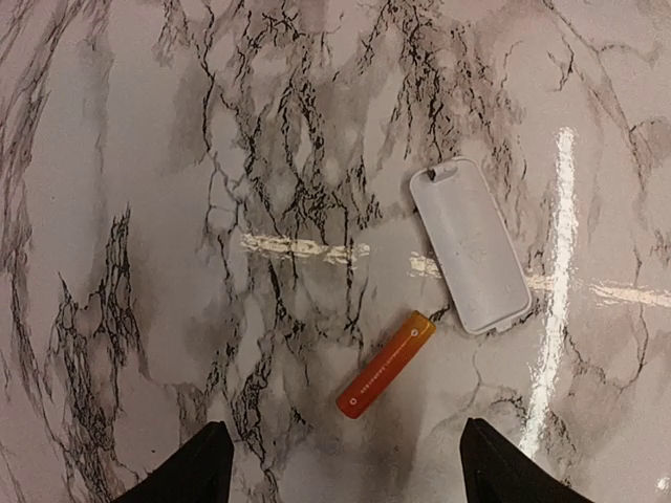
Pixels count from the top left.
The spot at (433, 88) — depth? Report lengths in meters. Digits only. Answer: 0.124
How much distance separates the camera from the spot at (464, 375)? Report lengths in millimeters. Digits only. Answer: 118
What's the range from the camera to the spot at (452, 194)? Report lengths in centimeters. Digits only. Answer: 11.7
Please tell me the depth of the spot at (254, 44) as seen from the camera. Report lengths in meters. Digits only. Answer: 0.134
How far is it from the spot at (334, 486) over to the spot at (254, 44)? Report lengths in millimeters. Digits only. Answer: 189
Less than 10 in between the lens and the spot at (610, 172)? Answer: Yes.
